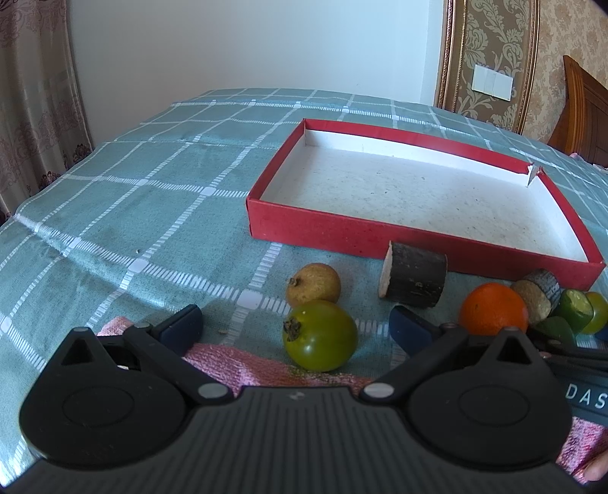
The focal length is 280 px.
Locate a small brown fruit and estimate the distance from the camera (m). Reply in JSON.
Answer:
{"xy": [314, 283], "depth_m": 0.146}

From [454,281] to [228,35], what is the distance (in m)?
0.865

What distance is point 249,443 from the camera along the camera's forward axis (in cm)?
4.4

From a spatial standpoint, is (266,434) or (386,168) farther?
(386,168)

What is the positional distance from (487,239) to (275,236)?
0.181 m

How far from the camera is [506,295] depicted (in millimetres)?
121

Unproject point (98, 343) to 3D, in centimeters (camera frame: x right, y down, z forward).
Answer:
(-6.5, 3.4, 7.2)

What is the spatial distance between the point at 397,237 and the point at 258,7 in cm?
82.6

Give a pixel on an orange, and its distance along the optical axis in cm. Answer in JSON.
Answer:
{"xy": [492, 308], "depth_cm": 11.8}

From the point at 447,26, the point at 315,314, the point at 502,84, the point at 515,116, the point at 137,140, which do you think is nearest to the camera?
the point at 315,314

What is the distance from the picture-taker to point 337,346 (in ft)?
0.386

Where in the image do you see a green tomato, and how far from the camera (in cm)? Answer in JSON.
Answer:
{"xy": [321, 334], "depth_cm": 11.7}

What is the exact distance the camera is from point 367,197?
24.6cm

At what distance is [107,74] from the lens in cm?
68.7

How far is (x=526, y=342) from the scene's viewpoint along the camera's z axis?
68 mm

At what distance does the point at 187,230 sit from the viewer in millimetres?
216

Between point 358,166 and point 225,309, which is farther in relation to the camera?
point 358,166

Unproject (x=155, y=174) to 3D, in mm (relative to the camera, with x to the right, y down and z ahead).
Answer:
(-160, -76, 290)

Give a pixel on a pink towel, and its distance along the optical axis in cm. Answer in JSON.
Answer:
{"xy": [243, 365], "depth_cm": 11.9}

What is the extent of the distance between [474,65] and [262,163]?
2.657ft

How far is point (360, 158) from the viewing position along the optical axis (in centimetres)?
30.7
